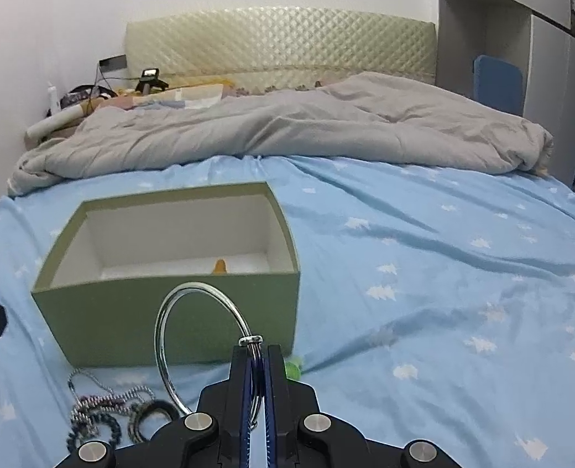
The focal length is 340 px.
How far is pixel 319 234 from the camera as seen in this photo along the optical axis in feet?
1.66

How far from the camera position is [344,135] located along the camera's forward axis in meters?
0.77

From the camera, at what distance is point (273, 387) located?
90mm

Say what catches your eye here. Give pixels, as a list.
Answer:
- silver ring bangle (196, 340)

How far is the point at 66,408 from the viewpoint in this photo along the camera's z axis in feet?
0.78

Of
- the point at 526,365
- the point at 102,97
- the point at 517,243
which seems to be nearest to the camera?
the point at 526,365

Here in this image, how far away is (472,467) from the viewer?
198 millimetres

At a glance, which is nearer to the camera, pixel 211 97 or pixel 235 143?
pixel 235 143

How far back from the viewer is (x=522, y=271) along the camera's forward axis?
429mm

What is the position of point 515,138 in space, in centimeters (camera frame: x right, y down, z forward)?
(68.1, -29.8, 81.8)

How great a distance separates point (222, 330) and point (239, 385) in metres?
0.20

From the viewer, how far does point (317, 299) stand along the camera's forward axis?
1.267 feet

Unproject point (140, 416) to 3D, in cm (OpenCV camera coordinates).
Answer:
(-12.3, 15.3, 23.7)

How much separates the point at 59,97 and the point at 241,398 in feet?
6.76

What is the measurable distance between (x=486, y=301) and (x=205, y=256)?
37.7 cm

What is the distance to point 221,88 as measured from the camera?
141.1 cm

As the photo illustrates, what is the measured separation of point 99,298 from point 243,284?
123mm

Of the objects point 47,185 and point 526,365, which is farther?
point 47,185
